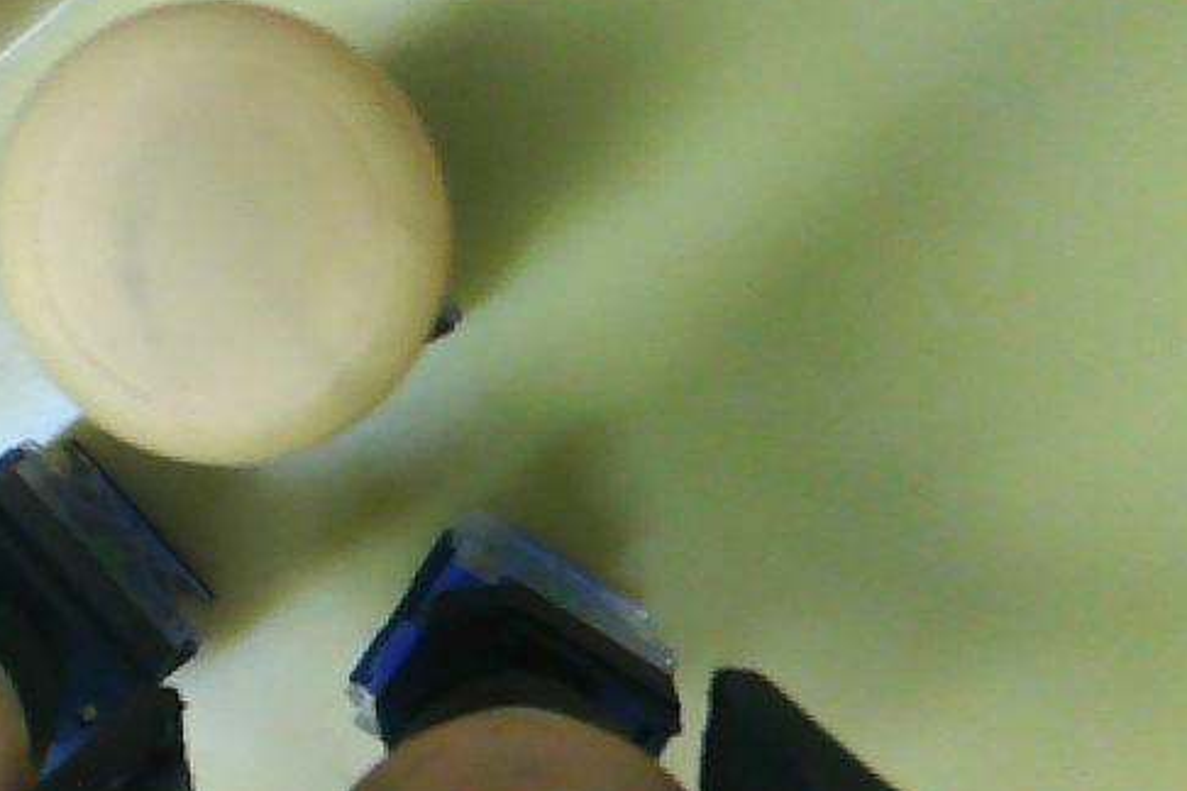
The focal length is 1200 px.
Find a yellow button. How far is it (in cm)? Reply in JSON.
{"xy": [223, 206], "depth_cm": 9.9}
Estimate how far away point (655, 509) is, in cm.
18.0
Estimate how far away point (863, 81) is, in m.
0.17
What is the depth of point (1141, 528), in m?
0.18
